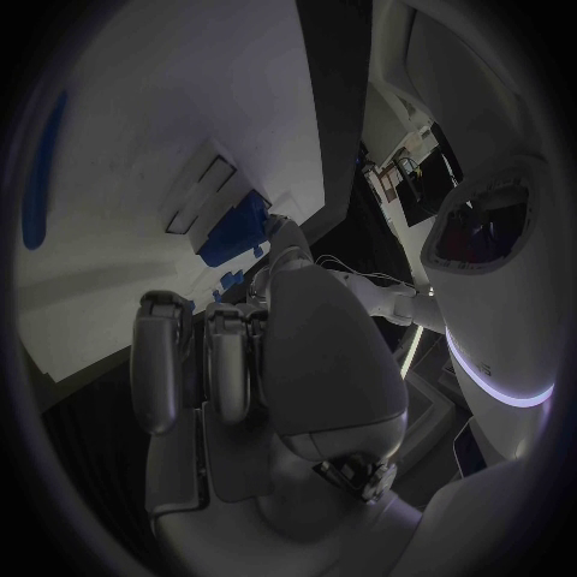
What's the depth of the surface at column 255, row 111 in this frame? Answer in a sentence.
In camera coordinates, the surface at column 255, row 111 has a depth of 0.071 meters.
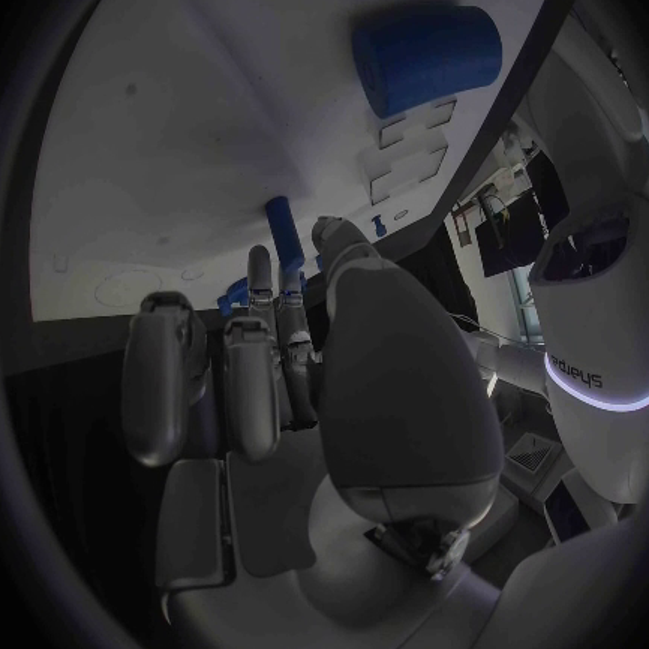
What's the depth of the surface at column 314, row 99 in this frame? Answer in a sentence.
In camera coordinates, the surface at column 314, row 99 has a depth of 0.074 meters.
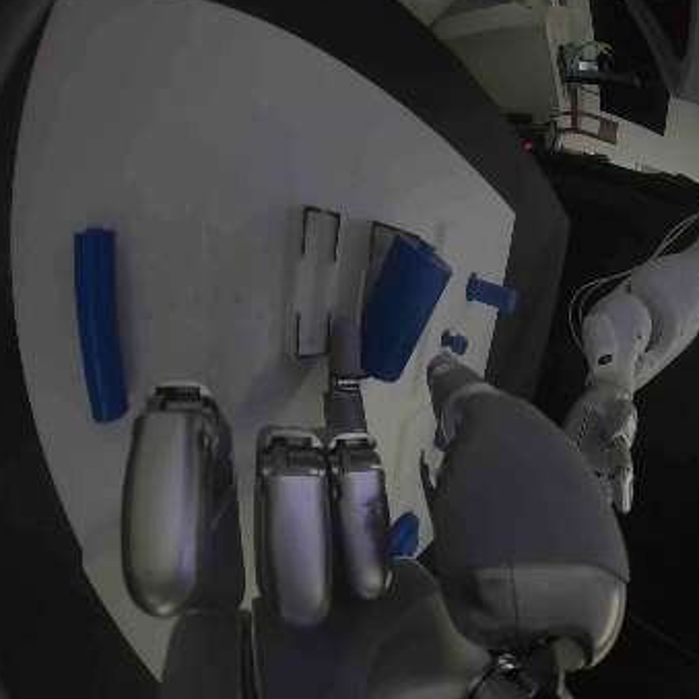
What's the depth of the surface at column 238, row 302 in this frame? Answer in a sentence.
In camera coordinates, the surface at column 238, row 302 has a depth of 0.118 meters.
